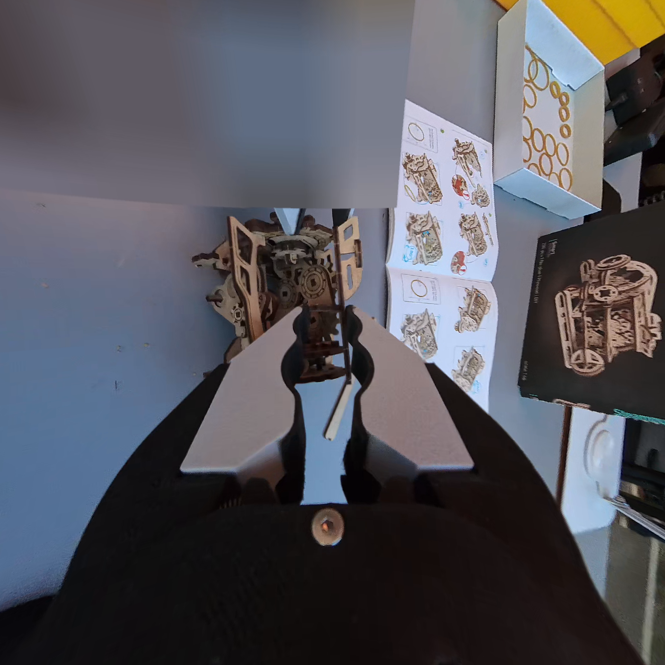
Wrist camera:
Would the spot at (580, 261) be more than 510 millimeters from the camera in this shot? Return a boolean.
false

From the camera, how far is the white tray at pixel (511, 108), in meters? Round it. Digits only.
0.29

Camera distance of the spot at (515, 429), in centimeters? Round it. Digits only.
33

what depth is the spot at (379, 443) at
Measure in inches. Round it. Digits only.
3

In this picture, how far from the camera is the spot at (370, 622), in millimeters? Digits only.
40

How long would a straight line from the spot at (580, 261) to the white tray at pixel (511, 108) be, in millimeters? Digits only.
177

